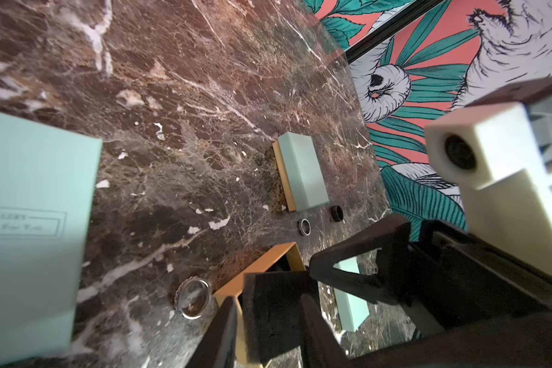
### Report the horizontal and vertical correction that brings the gripper in line with the large mint box at x=33, y=163. (Unit: centimetres) A rough figure will do. Use a full sentence.
To aim the arm at the large mint box at x=33, y=163, jog it 9 cm left and 6 cm up.

